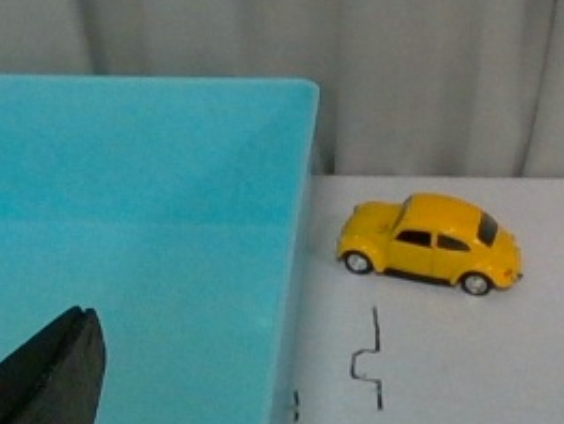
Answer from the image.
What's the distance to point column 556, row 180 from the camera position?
About 57.4 centimeters
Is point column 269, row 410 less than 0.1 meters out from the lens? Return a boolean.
False
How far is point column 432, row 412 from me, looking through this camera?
About 42.4 centimeters
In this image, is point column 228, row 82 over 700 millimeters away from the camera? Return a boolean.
False
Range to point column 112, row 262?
About 52.1 centimeters
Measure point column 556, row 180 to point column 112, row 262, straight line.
About 29.6 centimeters
